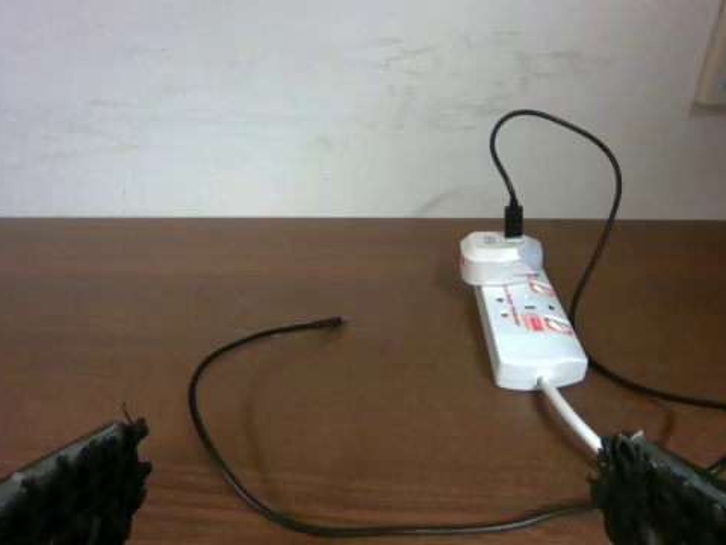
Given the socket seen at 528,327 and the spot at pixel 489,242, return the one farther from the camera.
The spot at pixel 489,242 is further.
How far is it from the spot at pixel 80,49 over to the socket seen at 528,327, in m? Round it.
About 0.56 m, straight-line.
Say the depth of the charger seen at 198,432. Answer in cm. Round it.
I'd say 32 cm.
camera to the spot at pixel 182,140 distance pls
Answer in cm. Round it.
That's 60 cm.
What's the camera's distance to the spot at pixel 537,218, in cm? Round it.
60 cm from the camera.
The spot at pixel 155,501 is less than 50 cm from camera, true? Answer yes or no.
yes
